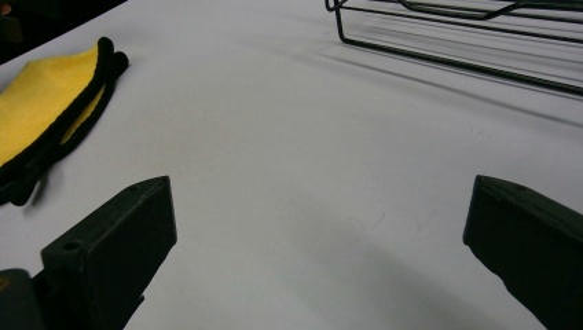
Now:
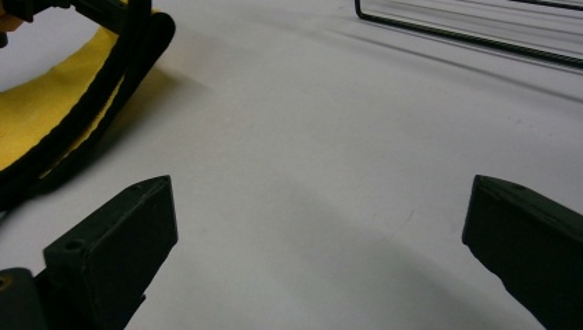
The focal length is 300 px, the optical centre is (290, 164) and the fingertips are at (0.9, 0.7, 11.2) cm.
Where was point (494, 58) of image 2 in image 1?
[461, 77]
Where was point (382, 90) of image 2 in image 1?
[361, 106]
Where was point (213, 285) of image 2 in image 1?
[205, 284]
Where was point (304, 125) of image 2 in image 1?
[290, 139]
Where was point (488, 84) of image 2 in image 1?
[455, 100]
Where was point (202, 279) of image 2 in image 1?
[195, 279]
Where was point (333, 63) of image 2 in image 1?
[317, 83]
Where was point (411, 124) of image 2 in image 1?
[386, 136]
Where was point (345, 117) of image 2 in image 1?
[327, 131]
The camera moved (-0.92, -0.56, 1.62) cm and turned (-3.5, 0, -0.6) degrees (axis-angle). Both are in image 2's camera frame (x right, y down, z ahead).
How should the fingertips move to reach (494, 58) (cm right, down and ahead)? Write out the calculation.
Same point in image 1: (461, 77)
Lens distortion: small
With the camera's turn undone = (461, 77) rotated by (3.5, 0, 0.6) degrees = (465, 59)
Parallax in x = 465 − 494 = -29 px
Pixels from centre = 465 − 290 = 175 px
Depth = (focal length × move right − pixels from centre × move ahead) ÷ parallax = (300 × (-0.92) − 175 × 1.62) ÷ (-29) = (-276 − 283.5) ÷ (-29) = -559.5 ÷ (-29) = 19.3 cm
Right of the camera = (x − centre x) × depth ÷ focal length = (494 − 290) × 19.3 ÷ 300 = 13.1 cm
Down from the camera = (y − centre y) × depth ÷ focal length = (58 − 164) × 19.3 ÷ 300 = -6.8 cm
Offset = (right, down, depth) − fingertips = (13.1, -6.8, 19.3) − (0.9, 0.7, 11.2) = (12.2, -7.5, 8.1) cm
Between the fingers? no
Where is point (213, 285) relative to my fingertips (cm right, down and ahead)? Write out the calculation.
Same point in image 1: (205, 284)
Lens distortion: small
With the camera's turn undone = (205, 284) rotated by (3.5, 0, 0.6) degrees = (206, 262)
Parallax in y = 262 − 285 = -23 px
Pixels from centre = 262 − 164 = 98 px
Depth = (focal length × move down − pixels from centre × move ahead) ÷ parallax = (300 × (-0.56) − 98 × 1.62) ÷ (-23) = (-168 − 158.76) ÷ (-23) = -326.76 ÷ (-23) = 14.2 cm
Right of the camera = (x − centre x) × depth ÷ focal length = (213 − 290) × 14.2 ÷ 300 = -3.6 cm
Down from the camera = (y − centre y) × depth ÷ focal length = (285 − 164) × 14.2 ÷ 300 = 5.7 cm
Offset = (right, down, depth) − fingertips = (-3.6, 5.7, 14.2) − (0.9, 0.7, 11.2) = (-4.5, 5.0, 3.0) cm
Between the fingers? no
